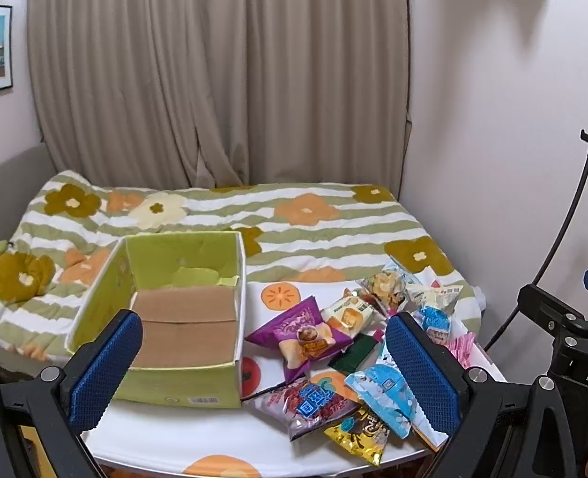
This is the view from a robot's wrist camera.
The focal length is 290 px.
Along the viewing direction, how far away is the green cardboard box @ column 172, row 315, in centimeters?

50.4

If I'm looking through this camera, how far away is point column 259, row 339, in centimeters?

43.0

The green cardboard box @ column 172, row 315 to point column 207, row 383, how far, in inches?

9.1

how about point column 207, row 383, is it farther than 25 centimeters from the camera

Yes

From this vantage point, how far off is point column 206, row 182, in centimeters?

148.5

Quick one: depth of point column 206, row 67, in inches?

46.4

